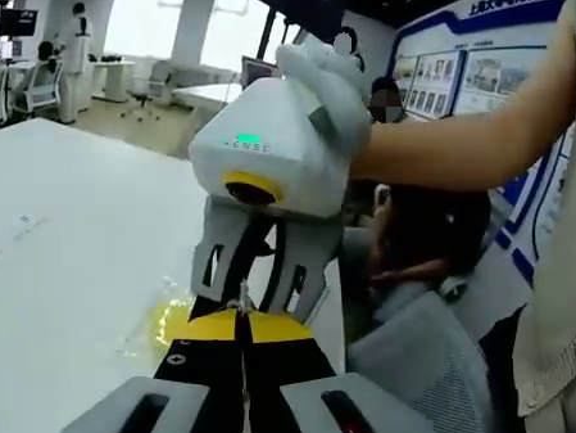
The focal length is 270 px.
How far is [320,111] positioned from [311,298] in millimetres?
96

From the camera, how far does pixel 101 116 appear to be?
3043 millimetres

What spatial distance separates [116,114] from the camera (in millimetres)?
3237

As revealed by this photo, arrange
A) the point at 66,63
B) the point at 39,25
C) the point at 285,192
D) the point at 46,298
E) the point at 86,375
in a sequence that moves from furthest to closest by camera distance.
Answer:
the point at 39,25, the point at 66,63, the point at 46,298, the point at 86,375, the point at 285,192

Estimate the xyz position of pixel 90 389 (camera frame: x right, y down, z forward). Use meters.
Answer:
(-0.202, 0.205, 0.195)

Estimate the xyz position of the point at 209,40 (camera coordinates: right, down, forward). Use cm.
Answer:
(-129.0, -308.0, 390.7)

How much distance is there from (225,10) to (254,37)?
76.1 centimetres

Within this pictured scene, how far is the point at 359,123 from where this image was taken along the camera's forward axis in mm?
104

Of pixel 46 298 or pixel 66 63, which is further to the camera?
pixel 66 63

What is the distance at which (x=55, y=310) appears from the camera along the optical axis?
0.810 ft

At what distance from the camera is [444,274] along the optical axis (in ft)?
3.228

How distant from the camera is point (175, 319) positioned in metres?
0.289

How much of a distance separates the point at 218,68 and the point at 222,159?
16.099ft

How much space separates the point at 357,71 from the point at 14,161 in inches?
32.63

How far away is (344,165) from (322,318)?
14.25 inches

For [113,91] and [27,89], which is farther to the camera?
[113,91]

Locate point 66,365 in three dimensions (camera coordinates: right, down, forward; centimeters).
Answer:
(-24.1, 18.8, 20.0)

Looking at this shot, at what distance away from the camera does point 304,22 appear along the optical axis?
2.447ft

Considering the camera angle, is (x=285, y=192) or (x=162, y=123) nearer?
(x=285, y=192)

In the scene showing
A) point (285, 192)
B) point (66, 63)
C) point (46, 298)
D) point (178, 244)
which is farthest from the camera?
point (66, 63)

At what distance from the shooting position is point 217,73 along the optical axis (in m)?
4.118

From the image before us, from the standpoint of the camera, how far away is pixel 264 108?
0.343ft

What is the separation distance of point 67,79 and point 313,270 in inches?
144.10
